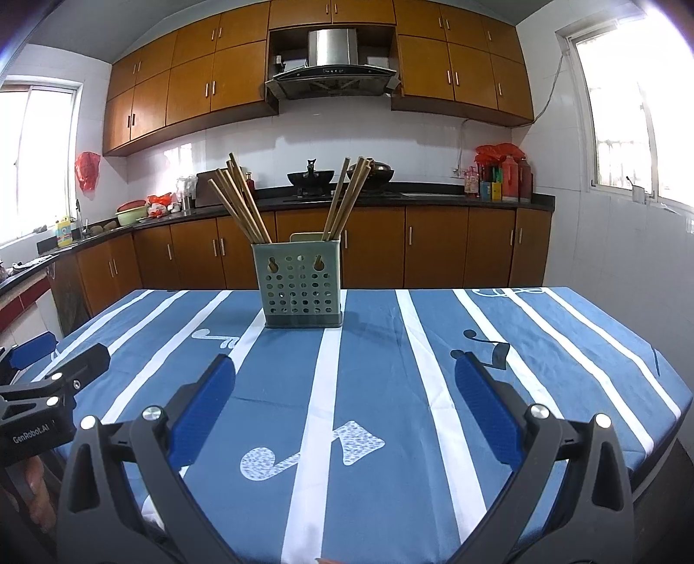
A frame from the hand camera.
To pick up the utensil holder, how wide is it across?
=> roughly 5.0 inches
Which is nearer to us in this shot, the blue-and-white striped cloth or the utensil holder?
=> the blue-and-white striped cloth
